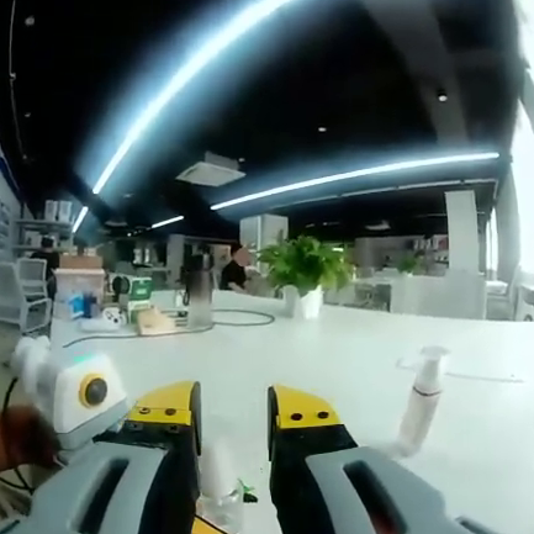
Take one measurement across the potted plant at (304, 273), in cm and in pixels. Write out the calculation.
Physical size ≈ 26.3 cm
Endpoints: (282, 287), (342, 251)
Size in the image = √((342 − 282)² + (287 − 251)²) = 70 px
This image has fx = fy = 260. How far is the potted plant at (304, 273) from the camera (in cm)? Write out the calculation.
Distance = focal length × physical size ÷ size in the image = 260 × 26.3 ÷ 70 = 97.7 cm
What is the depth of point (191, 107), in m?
2.648
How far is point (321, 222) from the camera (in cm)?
574.1
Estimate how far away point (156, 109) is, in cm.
244.8
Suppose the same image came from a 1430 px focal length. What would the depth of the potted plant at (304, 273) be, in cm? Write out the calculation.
Distance = focal length × physical size ÷ size in the image = 1430 × 26.3 ÷ 70 = 537.3 cm
